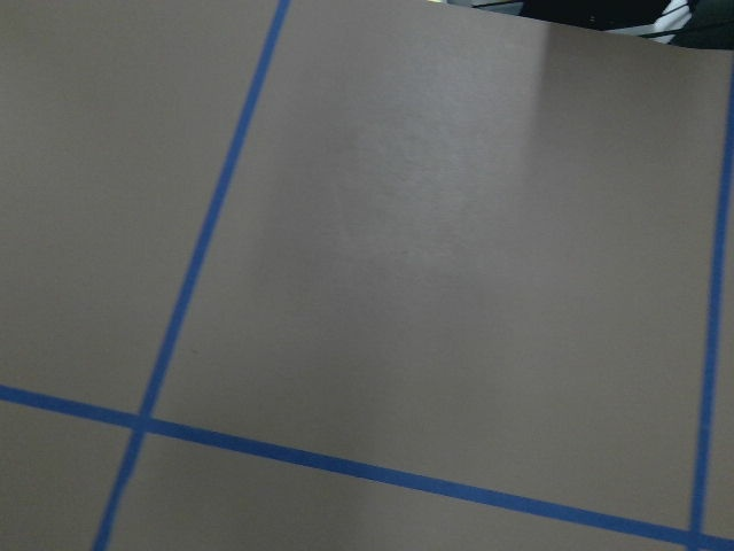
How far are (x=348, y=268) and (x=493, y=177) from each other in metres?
0.139

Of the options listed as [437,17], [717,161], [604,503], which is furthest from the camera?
[437,17]

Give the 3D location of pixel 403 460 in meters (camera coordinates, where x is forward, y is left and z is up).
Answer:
(0.371, -0.025, -0.131)

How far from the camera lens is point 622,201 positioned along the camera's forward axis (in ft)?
1.375

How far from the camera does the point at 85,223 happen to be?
422 mm

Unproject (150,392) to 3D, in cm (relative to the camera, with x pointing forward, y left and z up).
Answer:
(38.6, 15.8, -8.6)

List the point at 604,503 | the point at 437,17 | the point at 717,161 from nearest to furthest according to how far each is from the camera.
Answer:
the point at 604,503
the point at 717,161
the point at 437,17

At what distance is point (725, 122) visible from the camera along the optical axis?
43.6cm

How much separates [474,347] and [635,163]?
20.3 cm

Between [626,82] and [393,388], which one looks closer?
[393,388]

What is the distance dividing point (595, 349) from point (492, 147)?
0.583 feet

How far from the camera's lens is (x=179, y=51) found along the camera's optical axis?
0.464m

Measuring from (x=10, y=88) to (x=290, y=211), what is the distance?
10.82 inches

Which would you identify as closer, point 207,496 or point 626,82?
point 207,496

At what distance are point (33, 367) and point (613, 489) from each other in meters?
0.425

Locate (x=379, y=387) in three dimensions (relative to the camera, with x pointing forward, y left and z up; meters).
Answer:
(0.384, -0.008, -0.083)

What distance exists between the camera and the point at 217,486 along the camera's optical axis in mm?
368

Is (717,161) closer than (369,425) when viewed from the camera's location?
No

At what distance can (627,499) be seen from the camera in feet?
1.186

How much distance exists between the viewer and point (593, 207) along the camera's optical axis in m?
0.418

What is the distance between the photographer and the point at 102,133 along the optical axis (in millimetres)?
444

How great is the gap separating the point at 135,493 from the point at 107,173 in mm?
249

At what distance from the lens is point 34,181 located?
1.419 feet
